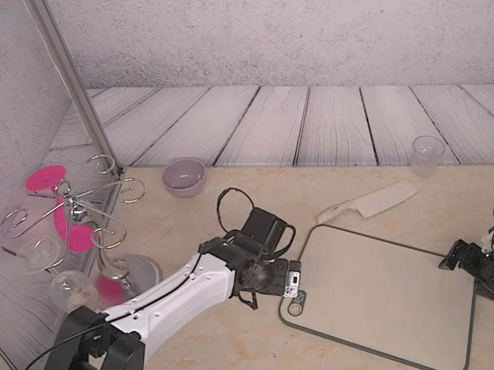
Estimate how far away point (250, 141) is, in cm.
120.2
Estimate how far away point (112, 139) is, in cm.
120.2
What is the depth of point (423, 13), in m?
0.949
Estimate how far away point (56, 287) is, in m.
0.781
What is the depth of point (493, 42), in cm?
99.7
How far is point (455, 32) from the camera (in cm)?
98.0
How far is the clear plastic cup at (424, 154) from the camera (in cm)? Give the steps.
True size ≈ 11.4 cm
Opposite edges: (417, 174), (432, 134)
Apparent size = √((432 − 417)² + (174 − 134)²) = 43 px
Focal length ≈ 450 px
Depth = focal length × true size / apparent size = 450 × 11.4 / 43 = 119.3 cm
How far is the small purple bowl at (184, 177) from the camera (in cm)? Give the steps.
True size ≈ 11.4 cm
Opposite edges: (162, 177), (206, 177)
Apparent size = 206 − 162 = 44 px
Depth = focal length × true size / apparent size = 450 × 11.4 / 44 = 116.6 cm
